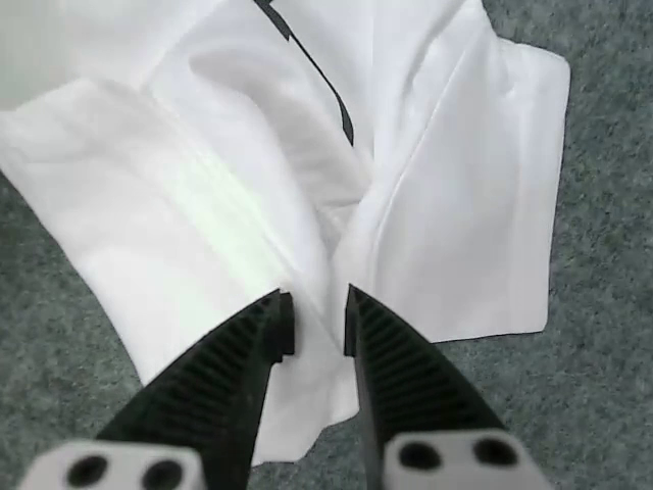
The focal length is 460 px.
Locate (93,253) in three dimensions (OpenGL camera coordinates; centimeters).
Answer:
(-7.8, -0.5, -16.0)

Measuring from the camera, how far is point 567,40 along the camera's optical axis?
175mm

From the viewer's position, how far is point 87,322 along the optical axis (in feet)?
0.593

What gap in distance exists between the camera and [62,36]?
0.504ft

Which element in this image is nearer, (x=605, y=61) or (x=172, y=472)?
(x=172, y=472)

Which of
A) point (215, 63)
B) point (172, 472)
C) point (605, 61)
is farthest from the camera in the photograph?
point (605, 61)

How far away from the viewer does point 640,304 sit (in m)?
0.204

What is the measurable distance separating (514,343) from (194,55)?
17.0 cm

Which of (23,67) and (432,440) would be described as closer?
(432,440)

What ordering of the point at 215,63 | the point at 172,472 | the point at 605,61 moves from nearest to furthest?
the point at 172,472
the point at 215,63
the point at 605,61

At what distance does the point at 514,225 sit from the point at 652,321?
8.2cm

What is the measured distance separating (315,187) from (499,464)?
0.111 metres

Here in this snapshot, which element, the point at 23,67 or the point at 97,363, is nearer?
the point at 23,67

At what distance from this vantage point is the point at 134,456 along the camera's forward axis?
7.4cm

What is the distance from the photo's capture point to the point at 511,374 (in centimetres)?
20.4

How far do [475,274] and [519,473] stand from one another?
12.6 centimetres

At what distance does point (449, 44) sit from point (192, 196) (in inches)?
4.09

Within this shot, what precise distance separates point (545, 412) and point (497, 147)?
0.123m

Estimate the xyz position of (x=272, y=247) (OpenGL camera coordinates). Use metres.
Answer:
(-0.016, -0.002, -0.151)

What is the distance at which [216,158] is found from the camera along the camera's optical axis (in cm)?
15.3

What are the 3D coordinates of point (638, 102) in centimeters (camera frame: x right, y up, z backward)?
(12.5, 5.4, -18.3)

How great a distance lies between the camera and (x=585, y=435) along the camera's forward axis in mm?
215

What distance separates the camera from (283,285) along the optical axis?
0.492 ft
